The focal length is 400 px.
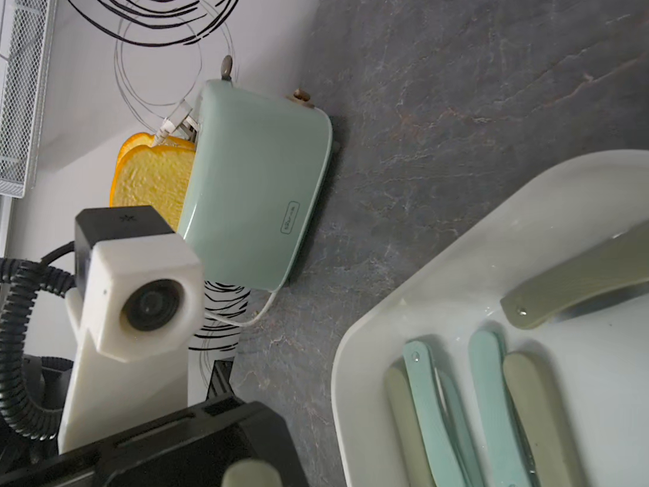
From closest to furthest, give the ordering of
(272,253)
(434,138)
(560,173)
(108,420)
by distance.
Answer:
(108,420) → (560,173) → (434,138) → (272,253)

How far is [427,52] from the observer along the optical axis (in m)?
0.386

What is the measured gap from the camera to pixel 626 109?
0.823 ft

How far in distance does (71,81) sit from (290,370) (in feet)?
1.603

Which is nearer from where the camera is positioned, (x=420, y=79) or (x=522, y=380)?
(x=522, y=380)

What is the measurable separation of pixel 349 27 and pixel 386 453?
444mm

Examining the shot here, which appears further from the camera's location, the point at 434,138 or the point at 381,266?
the point at 381,266

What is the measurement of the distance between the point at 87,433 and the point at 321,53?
537 mm

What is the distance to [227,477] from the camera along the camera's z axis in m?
0.072

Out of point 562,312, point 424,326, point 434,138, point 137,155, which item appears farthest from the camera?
point 137,155

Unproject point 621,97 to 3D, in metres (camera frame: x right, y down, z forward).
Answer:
(0.160, -0.076, 0.253)

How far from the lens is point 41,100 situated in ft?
1.484

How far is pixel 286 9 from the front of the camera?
635mm

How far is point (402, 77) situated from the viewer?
410 millimetres

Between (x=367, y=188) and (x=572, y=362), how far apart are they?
0.232 m

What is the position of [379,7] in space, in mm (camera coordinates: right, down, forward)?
(57, -249, 460)

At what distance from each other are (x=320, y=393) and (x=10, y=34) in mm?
560

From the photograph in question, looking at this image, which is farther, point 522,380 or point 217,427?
point 522,380

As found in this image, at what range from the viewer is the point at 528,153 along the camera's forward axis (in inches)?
11.48

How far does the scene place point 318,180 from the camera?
0.470 m

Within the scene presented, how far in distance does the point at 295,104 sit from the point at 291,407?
0.342 metres

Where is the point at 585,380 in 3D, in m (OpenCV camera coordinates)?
(0.136, 0.068, 0.245)

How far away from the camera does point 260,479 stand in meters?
0.073
